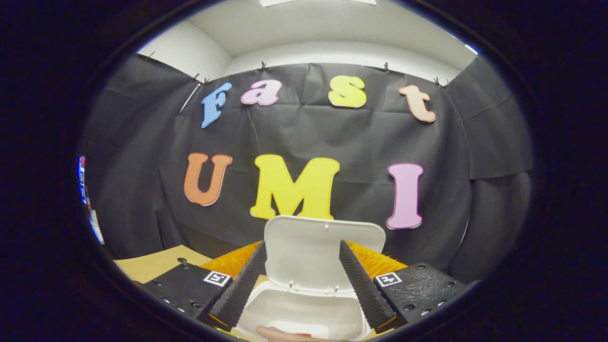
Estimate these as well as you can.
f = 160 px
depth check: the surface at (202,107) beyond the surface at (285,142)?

yes

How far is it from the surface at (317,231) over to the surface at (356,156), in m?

0.452 m

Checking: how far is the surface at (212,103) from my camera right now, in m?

0.712 m

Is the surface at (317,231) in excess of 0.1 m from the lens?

yes

